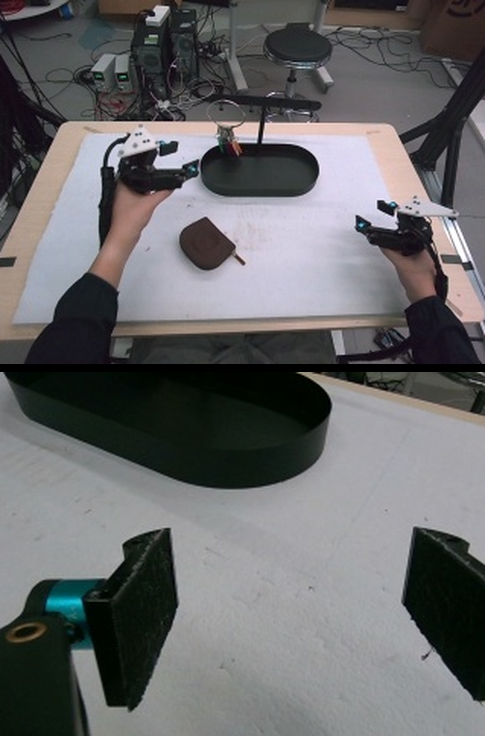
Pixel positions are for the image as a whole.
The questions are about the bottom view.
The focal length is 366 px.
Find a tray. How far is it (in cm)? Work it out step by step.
Pixel: (183, 422)
Edges: (54, 431), (326, 431)
Size in the image = 326 − 54 = 272 px
Actual size ≈ 21.6 cm
Distance = focal length × actual size ÷ size in the image = 366 × 21.6 ÷ 272 = 29.1 cm
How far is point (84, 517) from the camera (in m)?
0.23
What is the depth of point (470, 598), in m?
0.08
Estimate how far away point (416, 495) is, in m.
0.26
